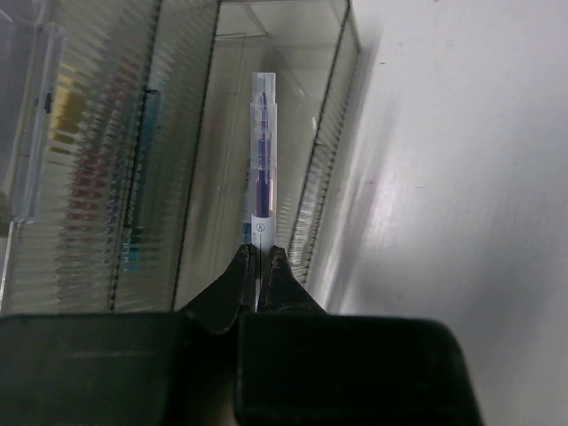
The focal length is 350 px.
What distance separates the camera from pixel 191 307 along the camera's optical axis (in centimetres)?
8.3

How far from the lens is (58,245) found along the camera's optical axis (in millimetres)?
136

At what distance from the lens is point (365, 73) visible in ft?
0.783

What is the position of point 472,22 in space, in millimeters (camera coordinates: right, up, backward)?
(122, 122, -216)

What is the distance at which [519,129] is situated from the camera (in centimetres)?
20.3

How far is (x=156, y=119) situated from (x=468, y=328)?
0.699 ft

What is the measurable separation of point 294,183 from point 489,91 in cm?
13.4

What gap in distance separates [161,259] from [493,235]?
0.637 feet

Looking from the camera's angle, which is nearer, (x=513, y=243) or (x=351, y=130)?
(x=513, y=243)

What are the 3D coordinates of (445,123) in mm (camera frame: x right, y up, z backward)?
(106, 58, -218)

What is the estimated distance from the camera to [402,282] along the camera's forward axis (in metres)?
0.221

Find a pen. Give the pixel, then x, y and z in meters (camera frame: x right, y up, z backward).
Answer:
(260, 151), at (-0.006, 0.024, -0.131)

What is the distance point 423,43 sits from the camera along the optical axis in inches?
8.90

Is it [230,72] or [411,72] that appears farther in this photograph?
[230,72]

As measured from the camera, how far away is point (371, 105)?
23.6 cm

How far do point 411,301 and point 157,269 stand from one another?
15.5cm

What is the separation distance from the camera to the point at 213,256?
10.56 inches

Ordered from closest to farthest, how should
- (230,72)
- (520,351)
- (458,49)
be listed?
(520,351) → (458,49) → (230,72)
